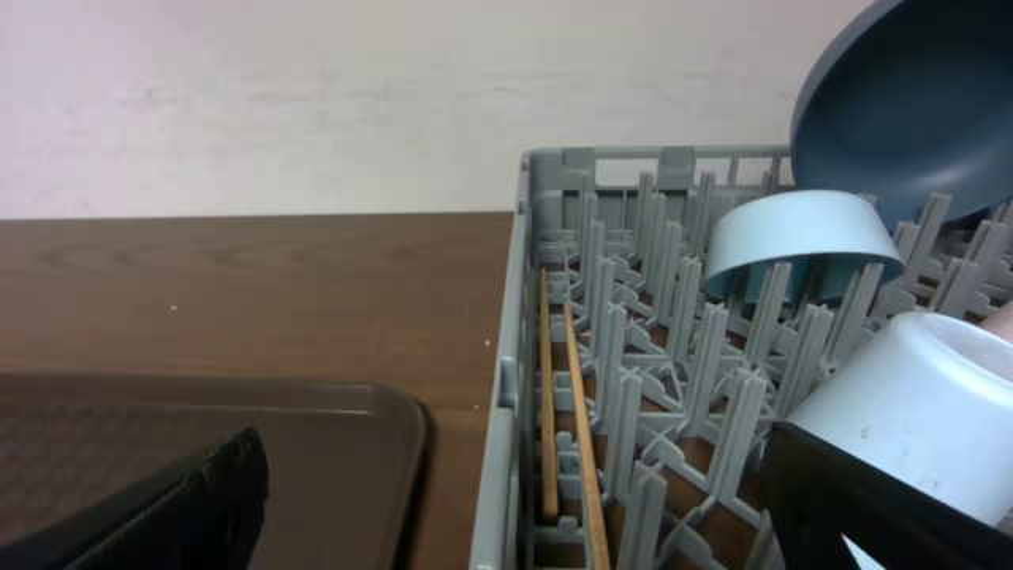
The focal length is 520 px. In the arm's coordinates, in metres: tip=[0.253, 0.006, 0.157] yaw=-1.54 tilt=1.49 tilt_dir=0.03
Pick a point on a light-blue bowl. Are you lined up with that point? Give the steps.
Light-blue bowl: pixel (792, 238)
Spot straight below the gripper: below the picture
Error right in the picture ≈ 0.167 m
Error up in the picture ≈ 0.209 m
Picture right, in the arm's axes = (cos(yaw), sin(yaw)) = (cos(-1.54), sin(-1.54)) = (0.031, -1.000)
Picture up, in the arm's axes = (-sin(yaw), cos(yaw)) = (1.000, 0.031)
Move = error right × picture right + error up × picture up = 0.167 × (0.031, -1.000) + 0.209 × (1.000, 0.031) = (0.214, -0.161) m
Goal = tip + move = (0.253, 0.006) + (0.214, -0.161) = (0.467, -0.155) m
Length of the move = √(0.214² + (-0.161)²) = 0.268 m
Lined up (within 0.02 m)? 0.268 ≥ 0.02, so no
